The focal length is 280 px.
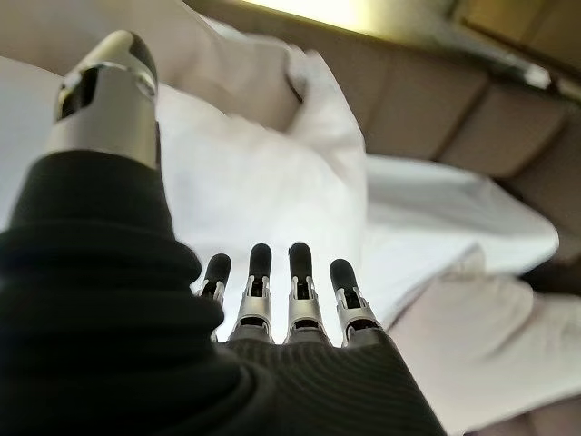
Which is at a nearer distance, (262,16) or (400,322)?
(262,16)

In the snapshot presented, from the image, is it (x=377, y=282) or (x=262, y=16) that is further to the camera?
(x=377, y=282)

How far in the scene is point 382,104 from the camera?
1.514 feet

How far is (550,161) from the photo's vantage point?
21.88 inches

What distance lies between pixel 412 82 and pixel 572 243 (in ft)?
1.470

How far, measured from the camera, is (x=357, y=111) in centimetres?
45.7

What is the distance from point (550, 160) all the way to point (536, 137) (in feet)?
0.167

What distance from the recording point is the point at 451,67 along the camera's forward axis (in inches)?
18.07

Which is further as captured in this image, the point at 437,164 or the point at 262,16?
the point at 437,164

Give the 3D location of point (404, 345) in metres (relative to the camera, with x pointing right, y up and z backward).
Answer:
(0.269, -0.294, -0.588)

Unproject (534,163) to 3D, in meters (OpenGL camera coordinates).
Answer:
(0.515, 0.073, -0.572)

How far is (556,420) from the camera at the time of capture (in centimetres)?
59.5

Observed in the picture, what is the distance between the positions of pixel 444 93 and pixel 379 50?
0.143 metres

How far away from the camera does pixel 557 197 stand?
1.809ft

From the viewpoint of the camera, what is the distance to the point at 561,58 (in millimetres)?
374

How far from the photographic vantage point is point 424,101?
0.474 m

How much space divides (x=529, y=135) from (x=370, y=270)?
405 millimetres

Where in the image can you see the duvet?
[254, 173]
